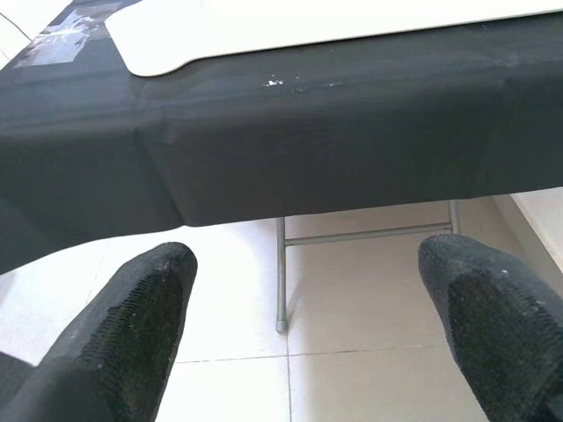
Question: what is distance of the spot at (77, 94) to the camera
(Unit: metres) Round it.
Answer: Around 0.30 m

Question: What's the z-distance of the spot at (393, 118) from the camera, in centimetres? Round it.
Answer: Around 27 cm

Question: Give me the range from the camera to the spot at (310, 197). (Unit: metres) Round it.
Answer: Around 0.33 m

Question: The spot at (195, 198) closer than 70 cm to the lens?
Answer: Yes

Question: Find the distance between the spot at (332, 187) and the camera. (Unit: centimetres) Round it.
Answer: Around 32 cm

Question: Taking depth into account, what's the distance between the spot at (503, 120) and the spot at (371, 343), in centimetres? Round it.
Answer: Around 69 cm

